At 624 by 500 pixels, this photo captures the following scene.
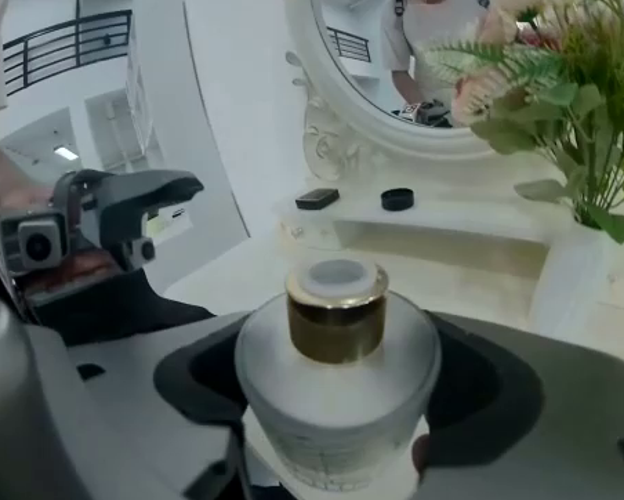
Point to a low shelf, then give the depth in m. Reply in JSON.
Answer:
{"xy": [450, 224], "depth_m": 0.206}

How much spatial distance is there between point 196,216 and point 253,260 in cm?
64.5

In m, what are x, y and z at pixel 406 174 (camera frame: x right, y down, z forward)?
(0.159, -0.125, 0.312)

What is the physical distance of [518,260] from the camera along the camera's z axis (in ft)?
0.692

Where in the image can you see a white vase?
(577,276)

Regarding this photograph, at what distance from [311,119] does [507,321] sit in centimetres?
47.1

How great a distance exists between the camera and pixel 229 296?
366 mm

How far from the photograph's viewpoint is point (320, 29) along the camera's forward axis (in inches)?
10.37

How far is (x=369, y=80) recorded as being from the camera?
0.287 metres

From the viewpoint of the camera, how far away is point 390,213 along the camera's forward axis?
10.59 inches

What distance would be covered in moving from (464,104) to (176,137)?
3.373 feet

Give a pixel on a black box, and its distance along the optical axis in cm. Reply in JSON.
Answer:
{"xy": [318, 196], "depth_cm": 36.1}

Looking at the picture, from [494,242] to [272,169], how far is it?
0.612 metres

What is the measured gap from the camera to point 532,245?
21.5 centimetres

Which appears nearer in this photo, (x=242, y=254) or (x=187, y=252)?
(x=242, y=254)

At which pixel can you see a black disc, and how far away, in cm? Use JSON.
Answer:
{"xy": [398, 196], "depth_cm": 26.5}

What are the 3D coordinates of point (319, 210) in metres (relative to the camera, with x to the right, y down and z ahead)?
(0.012, -0.067, 0.354)

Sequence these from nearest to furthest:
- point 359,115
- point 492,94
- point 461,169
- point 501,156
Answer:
1. point 492,94
2. point 501,156
3. point 461,169
4. point 359,115

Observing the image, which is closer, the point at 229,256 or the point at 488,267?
the point at 488,267

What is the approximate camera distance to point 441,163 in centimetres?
25.6

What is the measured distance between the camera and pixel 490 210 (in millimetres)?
193
